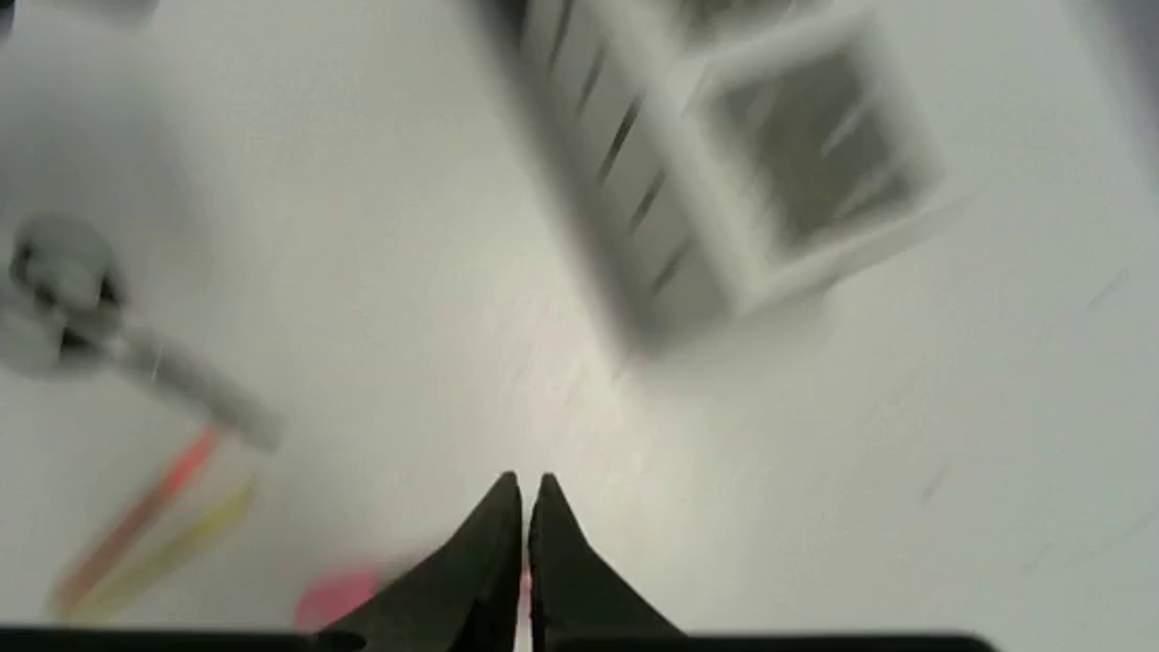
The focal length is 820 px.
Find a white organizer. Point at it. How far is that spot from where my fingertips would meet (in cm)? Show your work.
Where the fingertips would meet: pixel (527, 489), depth ≈ 14.9 cm
White organizer: pixel (648, 61), depth ≈ 33.5 cm
Forward = object depth - fingertip depth = 33.5 - 14.9 = 18.6 cm
Right of the fingertips ≈ 4.2 cm
Down from the fingertips ≈ -15.4 cm
Distance = sqrt(forward^2 + right^2 + down^2) = sqrt(18.6^2 + 4.2^2 + (-15.4)^2) = 24.5 cm
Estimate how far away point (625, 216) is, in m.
0.410
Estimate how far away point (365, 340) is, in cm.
43.9
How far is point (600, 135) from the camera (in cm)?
40.0
